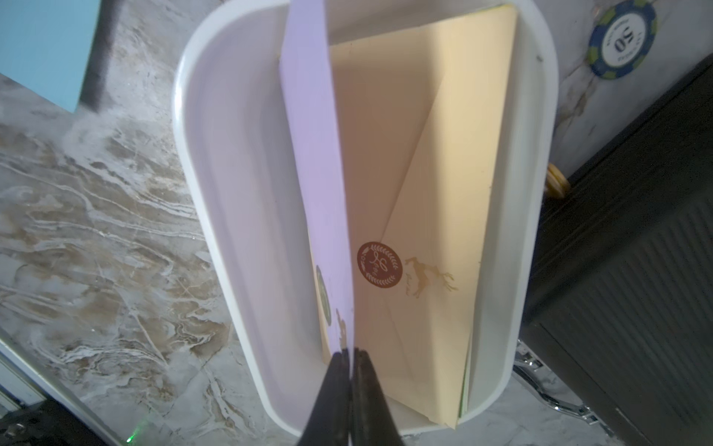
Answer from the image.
Question: Would a 7 centimetres advance of the gripper push its fingertips past the spot where they're even with the blue-and-green round chip?
(1) Yes
(2) No
Answer: 2

Question: Measured against the white storage box at <231, 51>, does the brown seal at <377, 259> sit left or right in the frame?
(1) left
(2) right
Answer: 2

Question: hey, quick one: if someone slid the white storage box at <231, 51> over to the blue-and-green round chip, would it be getting closer to the camera or farther from it?
(1) closer
(2) farther
Answer: 2

Question: To put the blue-and-green round chip where the brown seal is, should it go right or left in the photo?
(1) left
(2) right
Answer: 1

Question: If the gripper travels 10 centimetres the way it's pointing, do its fingertips stop short of the point level with the brown seal?
(1) Yes
(2) No
Answer: 2

Question: Moving the blue-and-green round chip toward the brown seal: up or down, as seen in the picture?
(1) down
(2) up
Answer: 1

